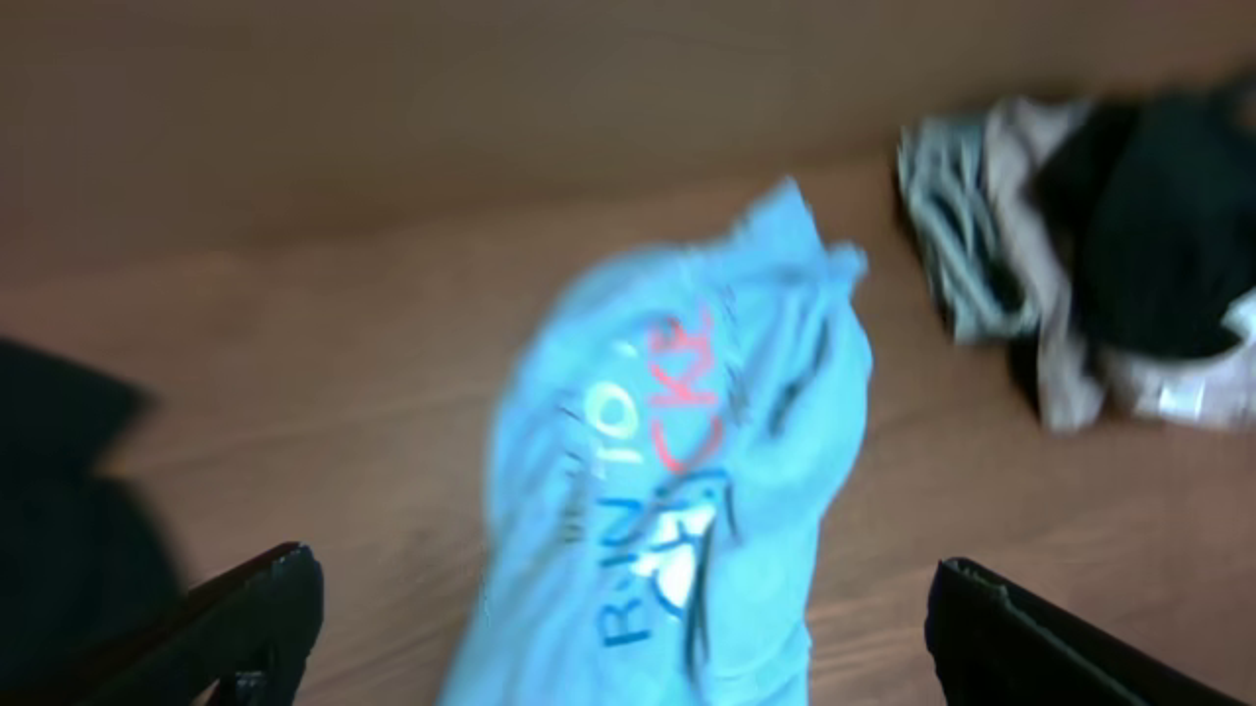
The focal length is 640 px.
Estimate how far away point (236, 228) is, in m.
0.474
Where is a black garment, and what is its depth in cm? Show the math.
Pixel: (1149, 177)
Opposite edges: (1140, 107), (1167, 357)
Size in the image = sqrt((1167 - 1140)^2 + (357 - 107)^2) = 251 px
Physical size: about 18.2 cm
Depth = focal length * physical size / size in the image = 640 * 18.2 / 251 = 46.4 cm
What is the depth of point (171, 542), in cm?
41.9
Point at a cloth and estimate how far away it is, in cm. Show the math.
Pixel: (678, 428)
Opposite edges: (496, 420), (839, 486)
Size in the image = sqrt((839 - 496)^2 + (486 - 420)^2) = 349 px
Physical size: about 26.1 cm
Depth = focal length * physical size / size in the image = 640 * 26.1 / 349 = 47.9 cm
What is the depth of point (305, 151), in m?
0.412
